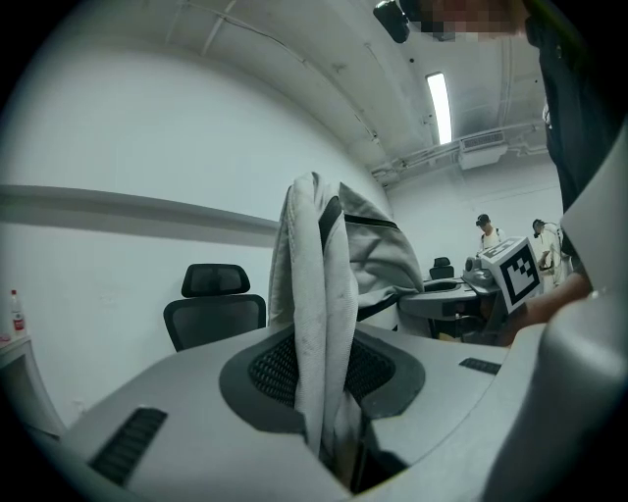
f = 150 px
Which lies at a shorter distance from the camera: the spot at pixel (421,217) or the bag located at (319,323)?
The closer one is the bag located at (319,323).

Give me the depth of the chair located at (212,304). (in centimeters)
62.7 cm, roughly.

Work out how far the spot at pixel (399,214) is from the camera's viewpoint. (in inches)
I'd say 111.9 in.

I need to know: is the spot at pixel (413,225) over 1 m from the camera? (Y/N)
Y

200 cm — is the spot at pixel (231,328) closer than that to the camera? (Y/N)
Y

